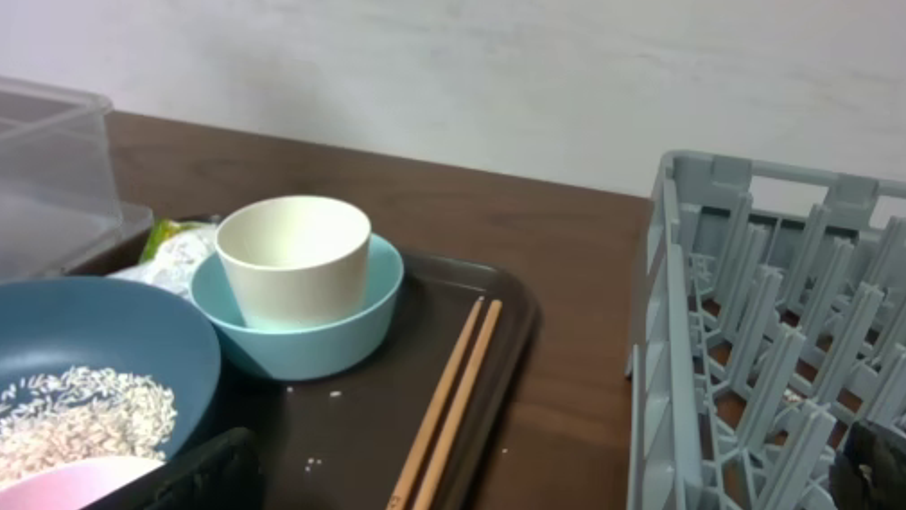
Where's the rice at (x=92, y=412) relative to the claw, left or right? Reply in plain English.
In this image, the rice at (x=92, y=412) sits on the gripper's left.

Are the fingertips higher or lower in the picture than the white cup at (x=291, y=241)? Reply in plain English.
The fingertips are lower in the picture.

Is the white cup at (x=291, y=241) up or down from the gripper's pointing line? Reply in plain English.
To aim directly at the white cup at (x=291, y=241), the end effector must shift, in its own frame, down.

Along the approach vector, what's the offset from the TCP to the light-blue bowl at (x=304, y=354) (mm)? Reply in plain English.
The gripper's remaining advance to be level with the light-blue bowl at (x=304, y=354) is 184 millimeters.

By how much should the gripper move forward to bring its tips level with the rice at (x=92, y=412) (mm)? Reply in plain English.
Along the gripper's pointing direction, the rice at (x=92, y=412) lies ahead of the fingertips by 158 millimeters.

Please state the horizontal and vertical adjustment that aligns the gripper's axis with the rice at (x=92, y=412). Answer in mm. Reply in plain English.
The sideways and vertical offset from the gripper's axis to the rice at (x=92, y=412) is 225 millimeters left and 116 millimeters down.

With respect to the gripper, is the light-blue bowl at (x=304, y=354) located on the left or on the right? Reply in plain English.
Horizontally, the light-blue bowl at (x=304, y=354) is offset from the gripper to the left.

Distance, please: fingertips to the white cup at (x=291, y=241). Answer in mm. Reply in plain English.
The white cup at (x=291, y=241) lies roughly 277 millimeters from the fingertips.

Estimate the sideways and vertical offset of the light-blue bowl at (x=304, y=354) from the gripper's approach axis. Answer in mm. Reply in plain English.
The alignment correction needed for the light-blue bowl at (x=304, y=354) in the gripper frame is 125 millimeters left and 98 millimeters down.

